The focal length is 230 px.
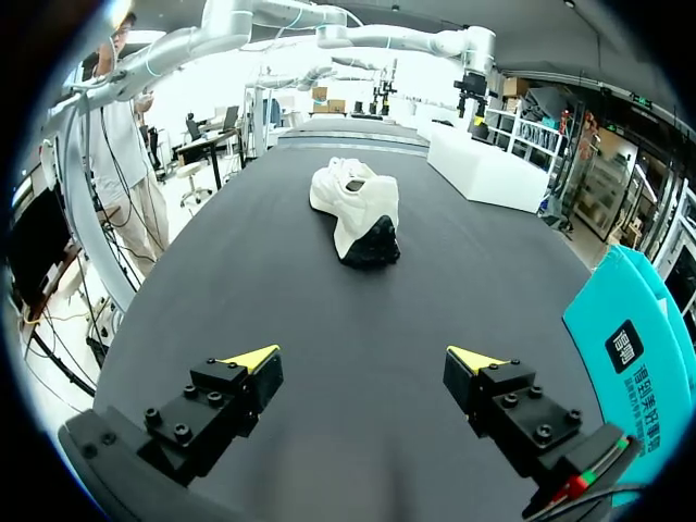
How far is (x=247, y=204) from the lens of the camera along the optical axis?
0.434 meters

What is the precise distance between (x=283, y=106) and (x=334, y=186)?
4691 mm

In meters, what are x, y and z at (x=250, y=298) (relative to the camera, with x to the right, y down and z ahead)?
(-0.140, 0.038, 0.255)

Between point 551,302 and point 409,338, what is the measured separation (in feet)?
0.932

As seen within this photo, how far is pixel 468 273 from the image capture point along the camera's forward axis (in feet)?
1.085

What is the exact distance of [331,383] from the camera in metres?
0.192

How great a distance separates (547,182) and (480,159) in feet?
0.950

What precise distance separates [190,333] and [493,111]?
5.393 metres

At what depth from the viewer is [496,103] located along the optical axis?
3.308m

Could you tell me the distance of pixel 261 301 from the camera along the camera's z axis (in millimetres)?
252

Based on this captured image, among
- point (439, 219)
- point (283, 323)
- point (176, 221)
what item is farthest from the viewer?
point (176, 221)

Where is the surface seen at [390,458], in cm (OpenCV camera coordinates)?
(2.2, 15.9, 14.1)

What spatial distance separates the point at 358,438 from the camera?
0.503 feet

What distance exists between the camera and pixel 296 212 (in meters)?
0.418

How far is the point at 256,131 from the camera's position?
1725mm

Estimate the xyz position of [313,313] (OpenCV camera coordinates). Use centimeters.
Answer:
(-5.7, 5.2, 25.1)

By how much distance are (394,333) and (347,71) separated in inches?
104.00

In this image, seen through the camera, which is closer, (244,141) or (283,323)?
(283,323)

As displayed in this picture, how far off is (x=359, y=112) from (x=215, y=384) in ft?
14.483

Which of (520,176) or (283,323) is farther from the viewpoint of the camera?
(520,176)

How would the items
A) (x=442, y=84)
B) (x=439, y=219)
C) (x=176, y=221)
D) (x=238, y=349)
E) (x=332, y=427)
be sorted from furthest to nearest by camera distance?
(x=442, y=84) → (x=176, y=221) → (x=439, y=219) → (x=238, y=349) → (x=332, y=427)

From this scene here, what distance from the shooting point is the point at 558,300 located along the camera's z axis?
301mm

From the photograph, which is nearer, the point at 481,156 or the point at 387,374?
the point at 387,374
